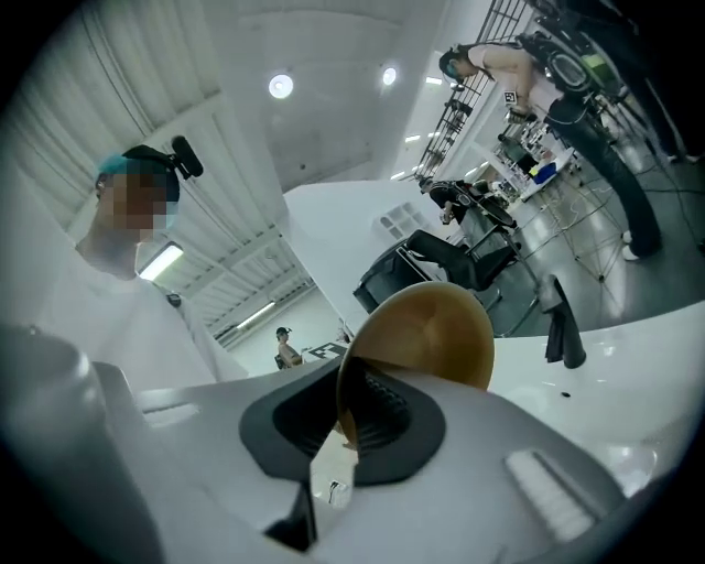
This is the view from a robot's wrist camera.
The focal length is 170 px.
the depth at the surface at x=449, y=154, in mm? about 4101 mm
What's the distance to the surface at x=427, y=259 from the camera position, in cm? about 145.2 cm
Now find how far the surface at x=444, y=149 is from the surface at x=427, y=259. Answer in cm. about 579.5 cm
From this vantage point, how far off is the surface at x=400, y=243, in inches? about 61.2 in
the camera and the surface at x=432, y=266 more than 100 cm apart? yes
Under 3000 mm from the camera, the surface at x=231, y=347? no
